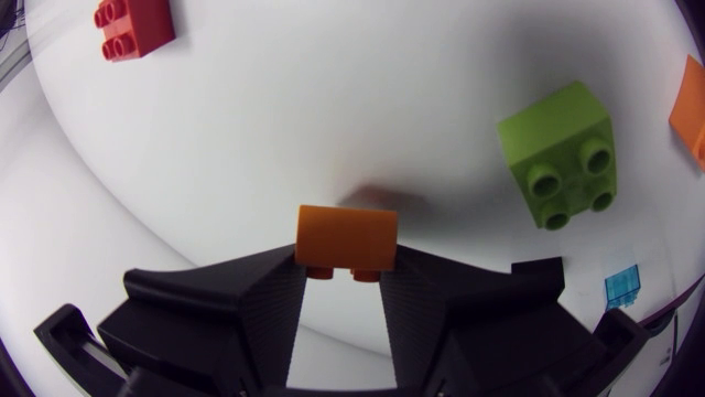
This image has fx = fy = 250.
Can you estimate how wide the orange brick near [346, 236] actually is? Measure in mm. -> 19 mm.
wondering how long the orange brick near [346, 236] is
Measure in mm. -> 32 mm.
